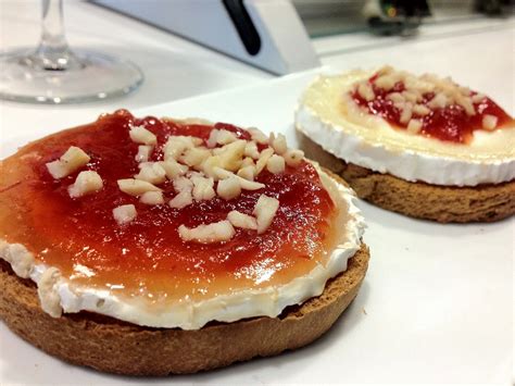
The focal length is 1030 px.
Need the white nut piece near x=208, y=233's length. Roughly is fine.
11 mm
